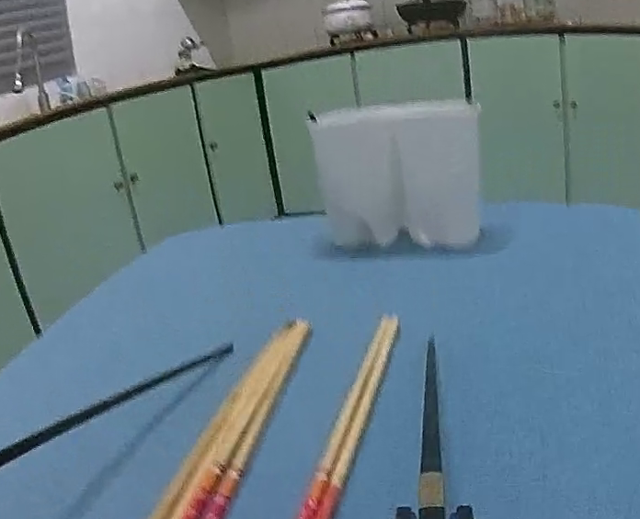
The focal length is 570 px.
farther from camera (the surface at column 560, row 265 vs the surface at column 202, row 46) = surface at column 202, row 46
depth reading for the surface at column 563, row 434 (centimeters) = 23.5
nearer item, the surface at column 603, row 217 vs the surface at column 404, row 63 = surface at column 603, row 217
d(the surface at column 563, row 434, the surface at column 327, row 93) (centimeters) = 227.6
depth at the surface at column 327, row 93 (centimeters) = 236.4
